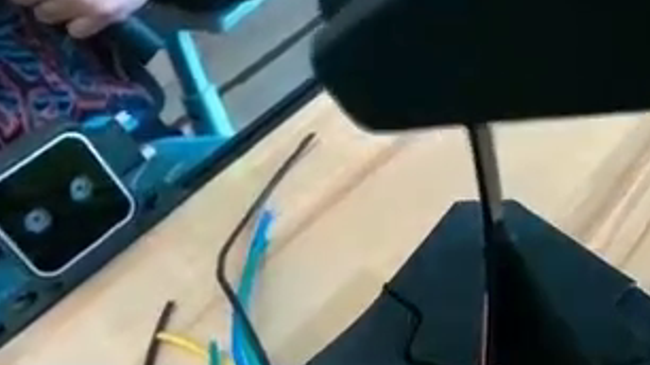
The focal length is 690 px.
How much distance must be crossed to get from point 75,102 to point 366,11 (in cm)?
87.9

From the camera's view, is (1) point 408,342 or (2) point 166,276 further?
(2) point 166,276

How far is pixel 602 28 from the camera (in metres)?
0.062

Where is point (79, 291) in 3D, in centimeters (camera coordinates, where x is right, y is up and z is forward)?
(-9.8, -4.4, 30.7)

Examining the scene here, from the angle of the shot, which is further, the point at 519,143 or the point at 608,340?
the point at 519,143

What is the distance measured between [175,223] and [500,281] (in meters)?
0.240

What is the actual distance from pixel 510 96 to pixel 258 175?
0.246m

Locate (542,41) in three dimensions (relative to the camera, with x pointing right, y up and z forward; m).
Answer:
(0.022, 0.014, 0.065)

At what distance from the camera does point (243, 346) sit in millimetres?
232

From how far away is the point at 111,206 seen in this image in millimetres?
308

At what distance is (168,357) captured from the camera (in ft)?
0.813

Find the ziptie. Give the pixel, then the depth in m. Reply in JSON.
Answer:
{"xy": [485, 217], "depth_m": 0.096}

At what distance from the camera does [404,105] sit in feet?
0.253

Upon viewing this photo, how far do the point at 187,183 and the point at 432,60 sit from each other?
27.2 centimetres

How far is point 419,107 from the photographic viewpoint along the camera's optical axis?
0.077 metres

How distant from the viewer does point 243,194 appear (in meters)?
0.305

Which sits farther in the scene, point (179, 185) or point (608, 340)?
point (179, 185)

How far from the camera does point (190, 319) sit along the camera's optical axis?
258 mm
